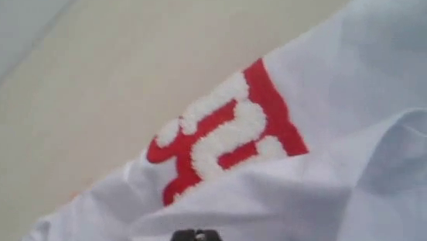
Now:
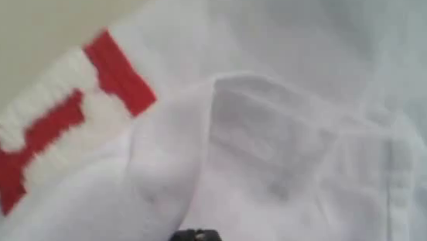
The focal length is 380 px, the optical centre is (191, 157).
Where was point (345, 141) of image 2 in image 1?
out of view
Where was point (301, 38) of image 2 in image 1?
out of view
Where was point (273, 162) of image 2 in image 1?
out of view
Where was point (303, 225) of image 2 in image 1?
out of view
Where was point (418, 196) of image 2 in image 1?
out of view
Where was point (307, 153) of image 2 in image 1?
out of view
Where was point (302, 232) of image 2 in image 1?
out of view
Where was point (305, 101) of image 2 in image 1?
out of view
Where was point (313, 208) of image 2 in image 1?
out of view
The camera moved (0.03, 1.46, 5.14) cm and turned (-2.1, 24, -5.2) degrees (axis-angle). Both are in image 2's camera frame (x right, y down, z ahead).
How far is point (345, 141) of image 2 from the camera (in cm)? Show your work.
Same point in image 1: out of view, so can't triangulate
Depth by eye ~ 16.8 cm
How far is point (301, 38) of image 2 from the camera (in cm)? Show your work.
Same point in image 1: out of view, so can't triangulate
Depth by eye ~ 17.7 cm
